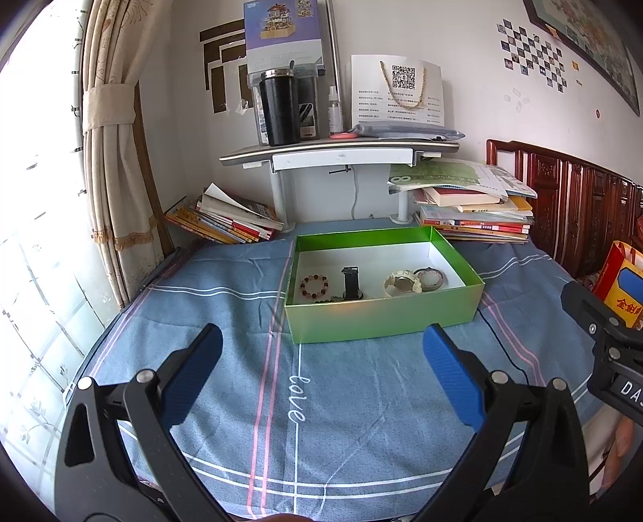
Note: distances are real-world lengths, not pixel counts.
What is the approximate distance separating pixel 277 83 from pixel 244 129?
0.29 metres

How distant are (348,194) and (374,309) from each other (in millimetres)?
493

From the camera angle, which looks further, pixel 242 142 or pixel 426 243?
pixel 242 142

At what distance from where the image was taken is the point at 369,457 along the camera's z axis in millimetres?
183

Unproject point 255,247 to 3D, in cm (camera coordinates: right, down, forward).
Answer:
(-15.8, -1.7, 58.4)

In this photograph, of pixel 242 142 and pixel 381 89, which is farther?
pixel 242 142

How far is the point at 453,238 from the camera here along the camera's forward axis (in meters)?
0.52

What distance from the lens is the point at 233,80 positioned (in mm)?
548

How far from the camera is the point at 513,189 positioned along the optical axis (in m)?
0.41

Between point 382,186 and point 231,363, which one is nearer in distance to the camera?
point 231,363

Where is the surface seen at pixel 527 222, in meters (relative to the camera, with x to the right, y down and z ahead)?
(0.518, -0.082, 0.454)

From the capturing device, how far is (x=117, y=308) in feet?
1.35

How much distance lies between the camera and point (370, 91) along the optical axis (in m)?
0.48

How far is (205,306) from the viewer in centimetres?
42.1

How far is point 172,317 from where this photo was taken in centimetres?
39.4

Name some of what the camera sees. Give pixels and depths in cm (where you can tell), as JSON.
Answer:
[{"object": "ring-shaped bracelet", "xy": [430, 278]}, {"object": "green box", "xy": [386, 313], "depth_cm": 30.5}, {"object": "watch", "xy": [351, 283], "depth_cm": 36.5}, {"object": "cloth", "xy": [322, 422], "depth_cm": 22.7}, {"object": "shelf", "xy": [342, 155], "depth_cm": 39.6}, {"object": "bead bracelet", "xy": [314, 284]}]

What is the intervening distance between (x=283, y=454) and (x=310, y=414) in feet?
0.19

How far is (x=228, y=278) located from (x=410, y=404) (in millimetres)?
416
